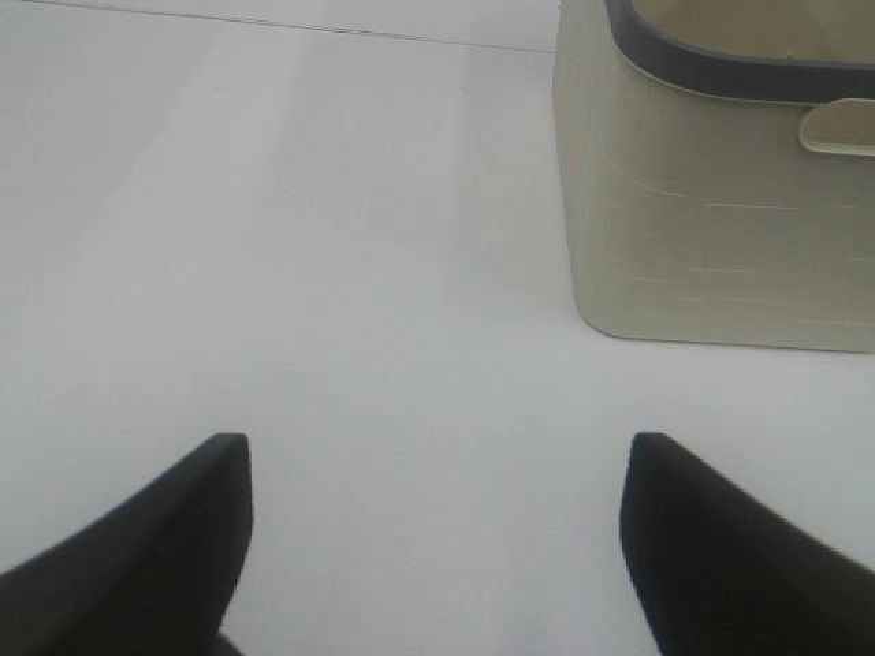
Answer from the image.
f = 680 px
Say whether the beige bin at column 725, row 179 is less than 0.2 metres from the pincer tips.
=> No.
